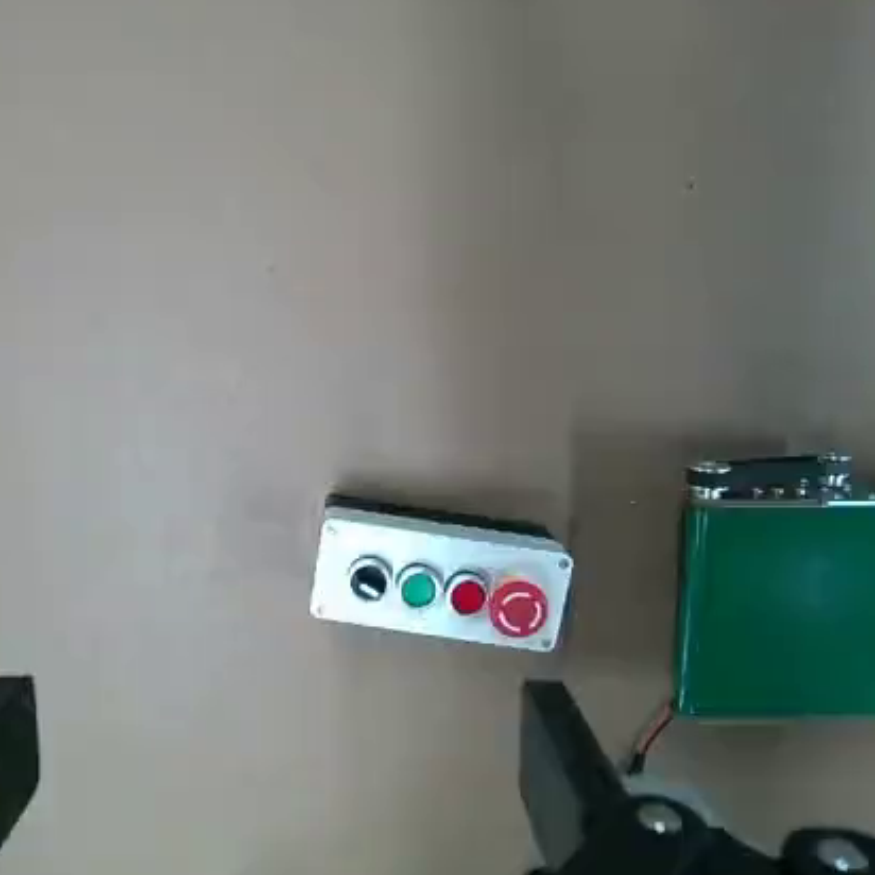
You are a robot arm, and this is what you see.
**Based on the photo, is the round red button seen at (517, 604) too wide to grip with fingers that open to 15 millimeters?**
Yes.

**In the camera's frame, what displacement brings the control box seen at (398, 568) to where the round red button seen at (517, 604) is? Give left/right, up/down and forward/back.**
Right: 76 millimeters, down: 21 millimeters and back: 17 millimeters.

